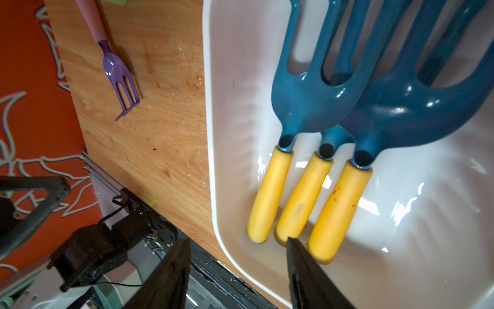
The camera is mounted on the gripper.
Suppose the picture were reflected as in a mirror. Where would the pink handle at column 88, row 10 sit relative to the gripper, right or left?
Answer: right
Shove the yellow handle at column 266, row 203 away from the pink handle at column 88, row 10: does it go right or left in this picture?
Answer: right
